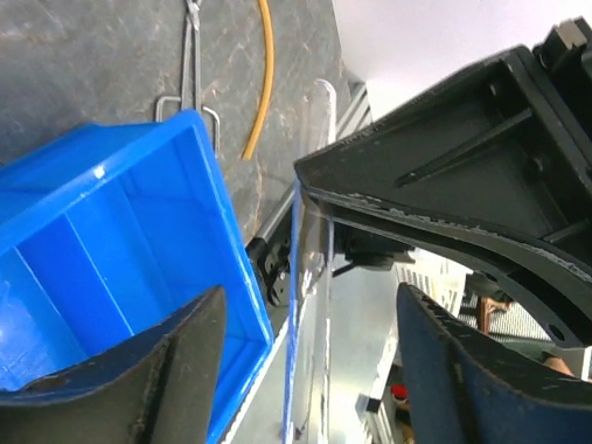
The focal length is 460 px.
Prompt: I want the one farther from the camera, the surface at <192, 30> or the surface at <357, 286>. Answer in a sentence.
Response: The surface at <357, 286> sits farther back.

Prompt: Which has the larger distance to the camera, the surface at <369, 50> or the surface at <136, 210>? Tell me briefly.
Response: Farther: the surface at <369, 50>

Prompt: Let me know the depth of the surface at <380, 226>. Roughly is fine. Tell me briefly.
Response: About 170 mm from the camera.

